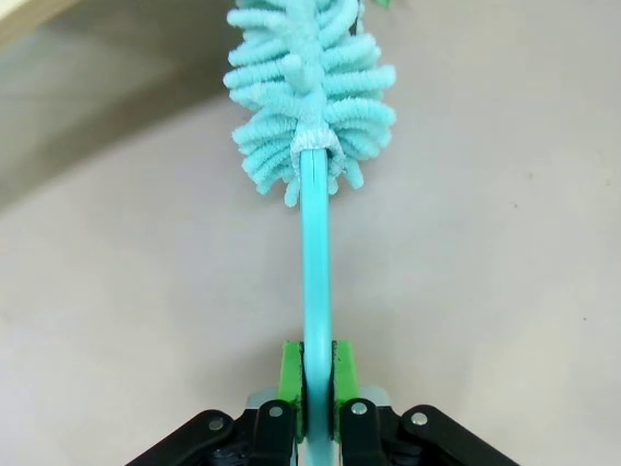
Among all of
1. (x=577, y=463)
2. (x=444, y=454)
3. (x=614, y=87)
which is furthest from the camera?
(x=614, y=87)

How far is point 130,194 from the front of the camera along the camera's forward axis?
250mm

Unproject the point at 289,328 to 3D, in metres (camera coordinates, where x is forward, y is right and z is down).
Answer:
(0.241, -0.013, 0.059)

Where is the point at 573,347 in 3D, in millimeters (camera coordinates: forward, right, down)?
(236, 193, 81)

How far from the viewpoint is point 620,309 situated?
237mm

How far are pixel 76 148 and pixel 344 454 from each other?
10.84 inches

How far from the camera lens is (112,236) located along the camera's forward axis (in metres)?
0.248

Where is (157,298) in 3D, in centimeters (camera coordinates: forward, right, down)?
(24.4, -10.1, 4.3)

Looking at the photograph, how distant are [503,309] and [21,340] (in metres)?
0.356

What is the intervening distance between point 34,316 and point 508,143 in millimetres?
370

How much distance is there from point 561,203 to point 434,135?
10.7cm

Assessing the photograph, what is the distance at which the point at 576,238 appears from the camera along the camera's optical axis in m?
0.242

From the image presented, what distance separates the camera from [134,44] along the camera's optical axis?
26.1 cm

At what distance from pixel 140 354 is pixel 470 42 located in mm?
325

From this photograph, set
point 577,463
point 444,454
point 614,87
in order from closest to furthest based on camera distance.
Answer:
1. point 444,454
2. point 577,463
3. point 614,87

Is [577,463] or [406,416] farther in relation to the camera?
[577,463]

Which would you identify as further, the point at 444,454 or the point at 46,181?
the point at 46,181

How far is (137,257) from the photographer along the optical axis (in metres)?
0.246

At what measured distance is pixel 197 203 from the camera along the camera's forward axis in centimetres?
24.9

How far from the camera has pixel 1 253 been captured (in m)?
0.249

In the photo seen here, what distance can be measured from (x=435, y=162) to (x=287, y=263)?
116 millimetres

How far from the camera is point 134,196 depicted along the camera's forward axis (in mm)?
250
